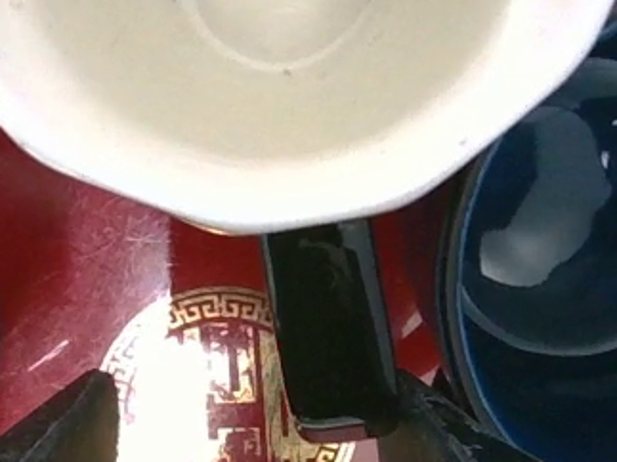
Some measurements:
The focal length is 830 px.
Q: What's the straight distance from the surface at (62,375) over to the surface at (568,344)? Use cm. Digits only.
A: 12.2
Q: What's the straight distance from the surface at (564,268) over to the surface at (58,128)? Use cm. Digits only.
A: 14.1
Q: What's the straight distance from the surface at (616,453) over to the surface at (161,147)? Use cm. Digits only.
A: 10.8
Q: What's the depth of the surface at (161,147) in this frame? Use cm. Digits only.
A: 9.2
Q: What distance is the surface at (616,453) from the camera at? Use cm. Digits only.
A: 15.4
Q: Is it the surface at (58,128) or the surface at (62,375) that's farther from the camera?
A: surface at (62,375)
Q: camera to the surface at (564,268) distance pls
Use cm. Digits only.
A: 19.6
